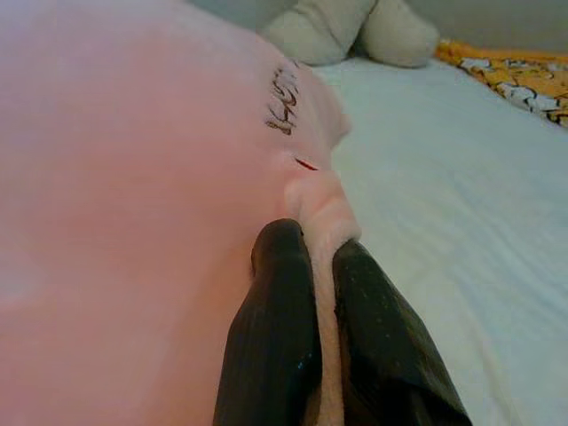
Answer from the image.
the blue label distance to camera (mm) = not in frame
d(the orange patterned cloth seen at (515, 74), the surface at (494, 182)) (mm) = 654
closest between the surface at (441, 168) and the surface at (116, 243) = surface at (116, 243)
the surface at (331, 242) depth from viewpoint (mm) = 81
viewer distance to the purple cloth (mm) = purple cloth not visible
